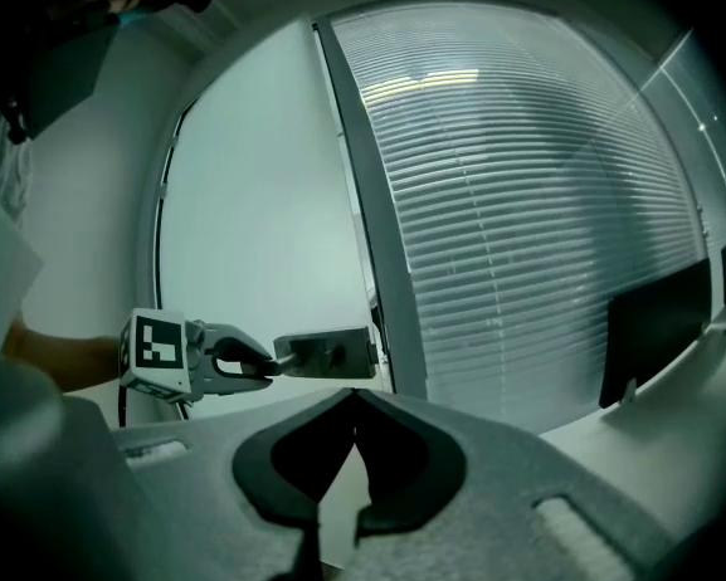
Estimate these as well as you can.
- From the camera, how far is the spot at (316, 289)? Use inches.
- Approximately 14.9 inches.
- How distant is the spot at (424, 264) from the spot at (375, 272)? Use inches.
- Approximately 3.5 inches.
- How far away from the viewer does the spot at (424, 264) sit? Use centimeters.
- Approximately 32.2 centimeters.
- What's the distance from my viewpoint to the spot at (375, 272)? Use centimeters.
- Approximately 34.3 centimeters.
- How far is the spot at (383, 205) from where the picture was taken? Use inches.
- Approximately 13.1 inches.
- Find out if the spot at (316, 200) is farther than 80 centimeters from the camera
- No.
